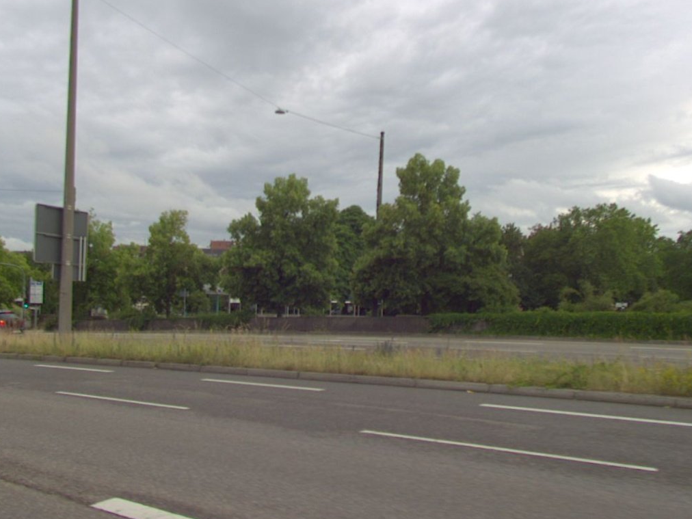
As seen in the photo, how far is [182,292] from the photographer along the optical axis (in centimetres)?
4767

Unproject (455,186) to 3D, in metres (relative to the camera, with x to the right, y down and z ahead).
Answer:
(6.00, -3.92, 38.54)

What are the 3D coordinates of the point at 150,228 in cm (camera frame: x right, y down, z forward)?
(-1433, -220, 4915)

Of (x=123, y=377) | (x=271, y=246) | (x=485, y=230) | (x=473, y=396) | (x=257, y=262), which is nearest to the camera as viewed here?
(x=473, y=396)

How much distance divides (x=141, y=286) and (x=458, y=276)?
23.6 meters

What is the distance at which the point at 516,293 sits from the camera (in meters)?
35.9

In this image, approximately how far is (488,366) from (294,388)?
16.5ft

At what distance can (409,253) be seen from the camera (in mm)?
35216

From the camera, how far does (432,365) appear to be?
45.6 feet

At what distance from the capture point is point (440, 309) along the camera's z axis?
40064mm

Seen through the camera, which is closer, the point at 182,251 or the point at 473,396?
the point at 473,396

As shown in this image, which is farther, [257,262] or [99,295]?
[99,295]

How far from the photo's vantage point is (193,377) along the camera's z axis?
51.2 ft

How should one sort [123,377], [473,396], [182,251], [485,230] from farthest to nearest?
[182,251], [485,230], [123,377], [473,396]

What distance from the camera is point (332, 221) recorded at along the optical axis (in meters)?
43.2

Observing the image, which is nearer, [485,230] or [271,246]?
[485,230]

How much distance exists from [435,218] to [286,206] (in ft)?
36.7

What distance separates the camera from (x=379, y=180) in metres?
40.2

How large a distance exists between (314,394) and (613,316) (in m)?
22.7

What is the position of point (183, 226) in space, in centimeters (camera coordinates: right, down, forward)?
(-1189, -232, 4932)

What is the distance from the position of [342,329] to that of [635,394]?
27027 millimetres

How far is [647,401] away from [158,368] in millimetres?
10978

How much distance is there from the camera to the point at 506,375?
13.5 metres
